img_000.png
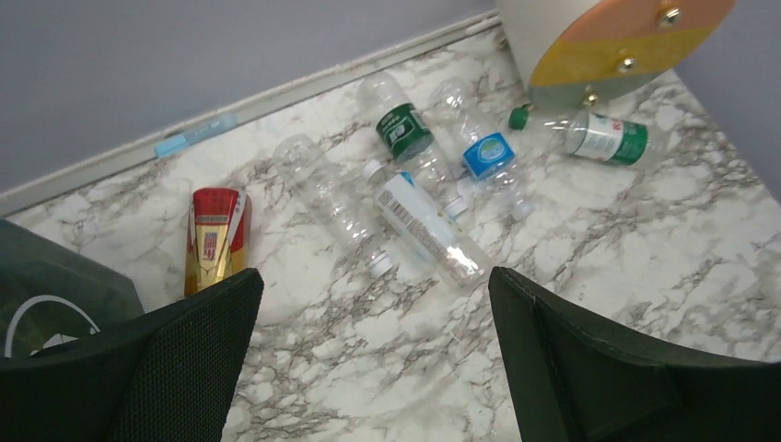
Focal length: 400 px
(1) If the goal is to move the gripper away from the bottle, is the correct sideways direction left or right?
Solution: right
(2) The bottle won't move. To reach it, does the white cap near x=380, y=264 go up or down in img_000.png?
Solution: up
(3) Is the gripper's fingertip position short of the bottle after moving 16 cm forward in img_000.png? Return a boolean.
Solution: true
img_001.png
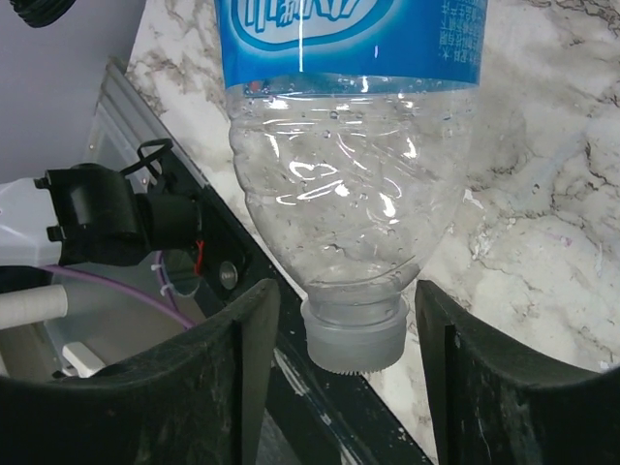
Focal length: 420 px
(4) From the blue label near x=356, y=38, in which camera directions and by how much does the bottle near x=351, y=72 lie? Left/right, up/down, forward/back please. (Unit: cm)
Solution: left: 0.1 cm / down: 0.6 cm / forward: 0.2 cm
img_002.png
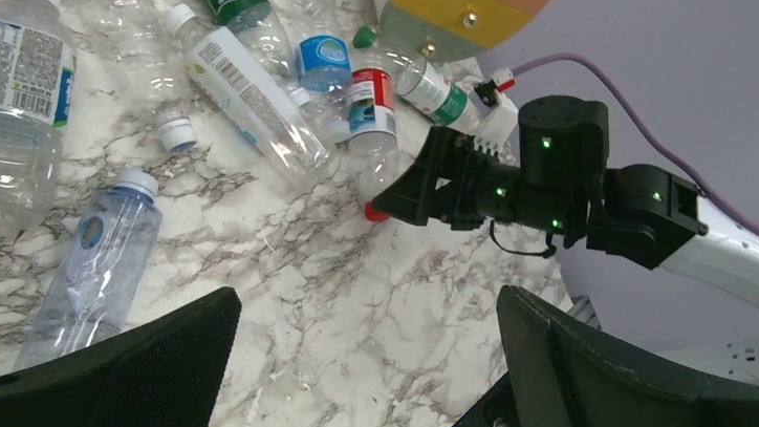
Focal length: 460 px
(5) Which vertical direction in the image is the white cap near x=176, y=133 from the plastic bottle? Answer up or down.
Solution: up
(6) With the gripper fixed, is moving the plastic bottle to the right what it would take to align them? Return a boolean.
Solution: true
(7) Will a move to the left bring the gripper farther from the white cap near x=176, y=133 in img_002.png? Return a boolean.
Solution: false
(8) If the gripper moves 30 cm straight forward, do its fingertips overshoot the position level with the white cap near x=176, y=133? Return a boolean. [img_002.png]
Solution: true
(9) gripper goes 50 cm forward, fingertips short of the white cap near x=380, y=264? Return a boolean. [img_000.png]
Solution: false
